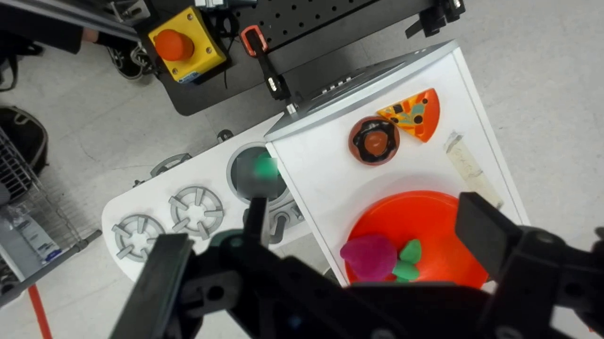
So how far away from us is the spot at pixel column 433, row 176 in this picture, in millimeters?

~438 mm

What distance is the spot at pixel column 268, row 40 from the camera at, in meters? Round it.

~0.50 m

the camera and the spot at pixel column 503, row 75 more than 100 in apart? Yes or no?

No

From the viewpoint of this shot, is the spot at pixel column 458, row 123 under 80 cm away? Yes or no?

Yes

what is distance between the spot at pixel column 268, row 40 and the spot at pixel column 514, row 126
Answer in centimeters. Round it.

~103 cm

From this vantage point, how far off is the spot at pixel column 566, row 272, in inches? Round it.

~4 in

